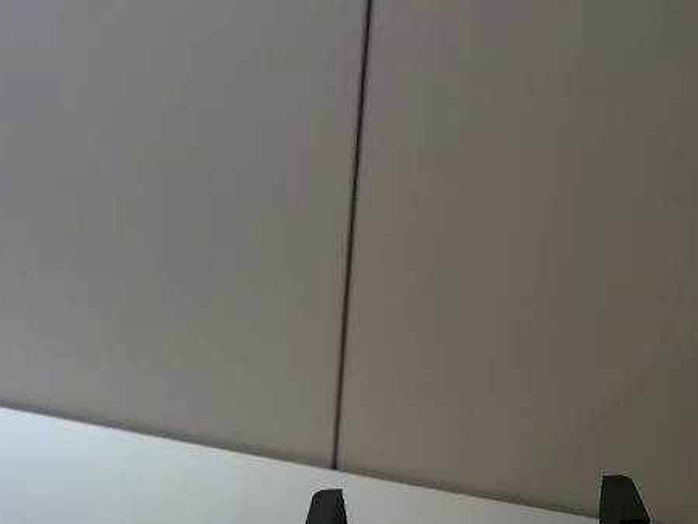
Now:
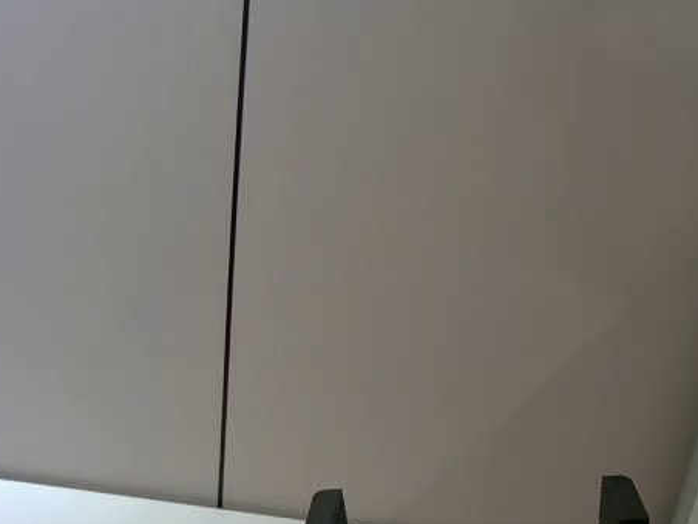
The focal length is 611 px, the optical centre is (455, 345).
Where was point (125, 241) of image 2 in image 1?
[244, 205]
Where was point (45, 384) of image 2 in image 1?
[169, 346]
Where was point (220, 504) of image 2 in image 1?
[334, 465]
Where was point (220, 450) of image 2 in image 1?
[333, 413]
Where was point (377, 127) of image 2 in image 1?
[501, 77]
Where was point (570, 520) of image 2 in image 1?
[693, 495]
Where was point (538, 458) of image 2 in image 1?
[661, 430]
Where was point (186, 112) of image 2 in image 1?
[303, 68]
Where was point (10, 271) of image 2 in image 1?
[136, 236]
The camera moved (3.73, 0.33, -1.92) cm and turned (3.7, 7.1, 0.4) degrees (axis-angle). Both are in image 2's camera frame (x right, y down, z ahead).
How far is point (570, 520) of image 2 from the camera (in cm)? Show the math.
Match in image 1: (693, 495)
Lens distortion: small
Corrected for the turn = (693, 495) rotated by (-3.7, -7.1, -0.4) degrees = (614, 529)
Parallax in x = 614 − 570 = 44 px
Pixels from centre = 614 − 455 = 159 px
Depth = (focal length × move right − pixels from centre × move ahead) / parallax = (611 × 3.73 − 159 × (-1.92)) / 44 = (2279.03 − (-305.28)) / 44 = 2584.31 / 44 = 58.7 cm
